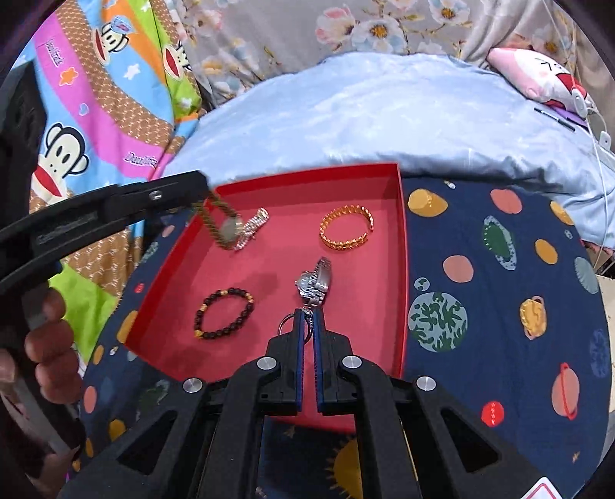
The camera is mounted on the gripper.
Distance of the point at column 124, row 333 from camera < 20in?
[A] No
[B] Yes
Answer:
[B]
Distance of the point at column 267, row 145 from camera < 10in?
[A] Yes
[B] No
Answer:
[B]
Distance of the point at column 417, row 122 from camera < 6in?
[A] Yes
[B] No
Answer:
[B]
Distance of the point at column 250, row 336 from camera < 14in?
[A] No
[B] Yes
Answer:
[B]
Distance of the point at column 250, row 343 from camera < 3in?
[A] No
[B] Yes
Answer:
[A]
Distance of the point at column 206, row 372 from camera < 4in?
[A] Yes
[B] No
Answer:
[B]
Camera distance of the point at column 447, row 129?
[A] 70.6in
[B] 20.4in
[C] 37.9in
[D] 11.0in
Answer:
[D]
